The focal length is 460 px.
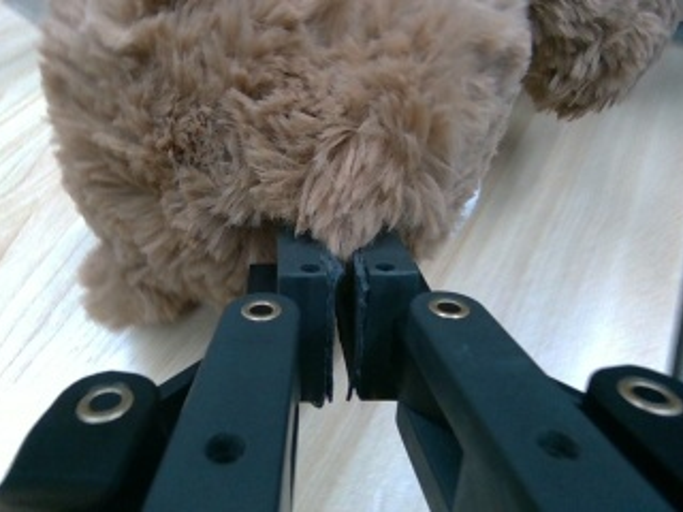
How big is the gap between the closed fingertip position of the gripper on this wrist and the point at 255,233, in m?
0.018

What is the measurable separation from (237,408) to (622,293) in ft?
0.618

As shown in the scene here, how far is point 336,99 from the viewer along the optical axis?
9.7 cm

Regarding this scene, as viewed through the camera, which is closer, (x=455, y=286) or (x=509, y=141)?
(x=455, y=286)

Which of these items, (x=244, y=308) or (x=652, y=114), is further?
(x=652, y=114)

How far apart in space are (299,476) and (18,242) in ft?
0.521

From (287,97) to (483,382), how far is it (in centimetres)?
6.8

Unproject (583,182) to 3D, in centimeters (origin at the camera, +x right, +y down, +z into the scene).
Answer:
(11.6, -3.6, 23.5)

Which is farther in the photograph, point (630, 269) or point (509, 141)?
point (509, 141)

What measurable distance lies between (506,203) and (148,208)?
16.5cm

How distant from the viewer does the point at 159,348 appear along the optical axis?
0.169 metres

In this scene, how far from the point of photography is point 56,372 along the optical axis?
6.31 inches

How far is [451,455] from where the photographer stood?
7.3 centimetres

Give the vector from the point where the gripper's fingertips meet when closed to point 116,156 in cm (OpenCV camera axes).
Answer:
(-5.2, -2.1, 0.5)

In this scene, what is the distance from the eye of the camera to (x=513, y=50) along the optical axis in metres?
0.105

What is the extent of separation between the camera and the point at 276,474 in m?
0.048

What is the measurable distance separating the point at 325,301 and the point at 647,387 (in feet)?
0.163

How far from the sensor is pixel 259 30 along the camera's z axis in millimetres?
96

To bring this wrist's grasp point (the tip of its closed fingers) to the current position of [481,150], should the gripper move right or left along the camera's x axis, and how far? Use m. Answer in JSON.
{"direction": "right", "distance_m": 0.039}

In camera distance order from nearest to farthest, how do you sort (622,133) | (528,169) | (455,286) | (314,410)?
(314,410) → (455,286) → (528,169) → (622,133)

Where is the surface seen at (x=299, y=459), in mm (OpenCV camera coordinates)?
(-14, 66, 149)

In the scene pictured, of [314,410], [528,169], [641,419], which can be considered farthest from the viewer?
[528,169]

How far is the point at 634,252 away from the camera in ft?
0.690

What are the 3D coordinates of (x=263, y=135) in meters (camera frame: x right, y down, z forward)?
(-0.017, -0.026, 0.099)

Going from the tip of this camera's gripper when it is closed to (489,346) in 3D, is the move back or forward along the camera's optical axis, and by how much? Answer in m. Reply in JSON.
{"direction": "back", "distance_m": 0.037}

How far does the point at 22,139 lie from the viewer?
0.234 meters
